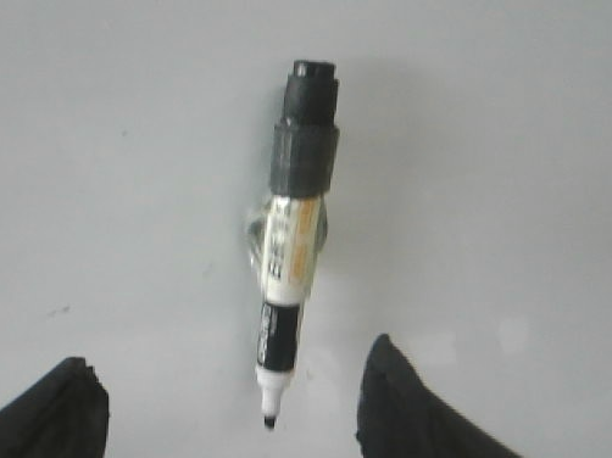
> Before I do anything, I need to know how wide the marker at (x=306, y=130) is. Measure in m. Leave out the unit.
0.018
> How far into the scene is the marker at (x=306, y=130), counting from the camera (m)? Leave out the unit.
0.180
